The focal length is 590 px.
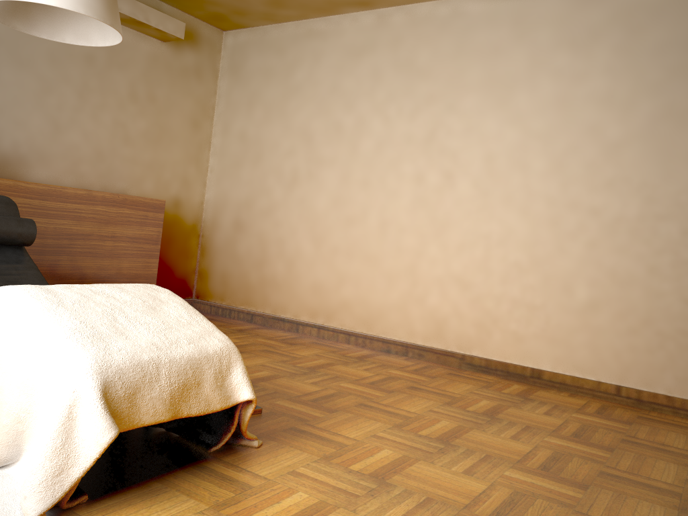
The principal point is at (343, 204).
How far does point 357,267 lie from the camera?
429 centimetres

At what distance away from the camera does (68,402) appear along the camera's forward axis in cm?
152

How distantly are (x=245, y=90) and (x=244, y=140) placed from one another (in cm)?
44

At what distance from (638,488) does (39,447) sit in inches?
75.3

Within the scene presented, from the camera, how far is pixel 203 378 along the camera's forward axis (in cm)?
184

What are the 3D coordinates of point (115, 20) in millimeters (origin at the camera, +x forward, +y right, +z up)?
(2103, -811, 652)

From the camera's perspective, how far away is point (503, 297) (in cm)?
369

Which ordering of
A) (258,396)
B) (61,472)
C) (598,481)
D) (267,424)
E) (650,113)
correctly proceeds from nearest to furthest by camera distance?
(61,472) → (598,481) → (267,424) → (258,396) → (650,113)

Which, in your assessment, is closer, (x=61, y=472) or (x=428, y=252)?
(x=61, y=472)

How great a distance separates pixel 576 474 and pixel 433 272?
192cm

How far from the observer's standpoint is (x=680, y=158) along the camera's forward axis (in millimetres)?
3241

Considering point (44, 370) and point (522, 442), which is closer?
point (44, 370)

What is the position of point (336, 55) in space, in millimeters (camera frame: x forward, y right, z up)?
(4587, -55, 1153)

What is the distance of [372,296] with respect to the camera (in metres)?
4.20

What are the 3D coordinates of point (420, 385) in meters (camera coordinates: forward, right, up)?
(3.22, 0.42, -0.99)

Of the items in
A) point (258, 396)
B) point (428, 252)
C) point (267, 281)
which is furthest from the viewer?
point (267, 281)

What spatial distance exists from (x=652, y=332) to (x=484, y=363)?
3.21ft

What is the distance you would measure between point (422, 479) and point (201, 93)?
3.97 metres

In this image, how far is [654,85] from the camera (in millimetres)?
3348

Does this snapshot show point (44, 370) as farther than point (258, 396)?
No

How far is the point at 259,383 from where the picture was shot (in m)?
2.93

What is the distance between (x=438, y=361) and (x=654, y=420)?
1.30 meters

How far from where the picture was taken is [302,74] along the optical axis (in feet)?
15.6
